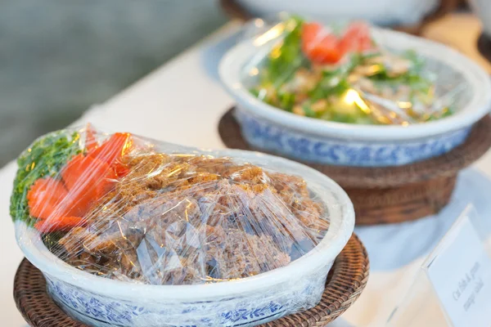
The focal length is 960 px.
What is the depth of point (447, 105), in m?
1.05
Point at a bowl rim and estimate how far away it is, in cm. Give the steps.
Location: (209, 289)
Endpoints: (44, 272), (353, 223)
Apparent size = √((353 − 44)² + (272 − 223)²) = 313 px
Physical size ≈ 22.2 cm
Distance from the camera = focal length × physical size ÷ apparent size = 960 × 22.2 ÷ 313 = 68.1 cm
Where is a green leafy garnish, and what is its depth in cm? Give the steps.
Location: (40, 167)
Endpoints: (10, 212), (74, 132)
Apparent size = √((74 − 10)² + (212 − 132)²) = 102 px
Physical size ≈ 8.0 cm
Distance from the camera = focal length × physical size ÷ apparent size = 960 × 8.0 ÷ 102 = 75.3 cm
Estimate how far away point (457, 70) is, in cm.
109.9
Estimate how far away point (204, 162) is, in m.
0.76
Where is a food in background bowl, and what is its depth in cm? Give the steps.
Location: (347, 78)
Endpoints: (265, 60), (452, 98)
Apparent size = √((452 − 265)² + (98 − 60)²) = 191 px
Physical size ≈ 21.0 cm
Distance from the camera = focal length × physical size ÷ apparent size = 960 × 21.0 ÷ 191 = 105.5 cm
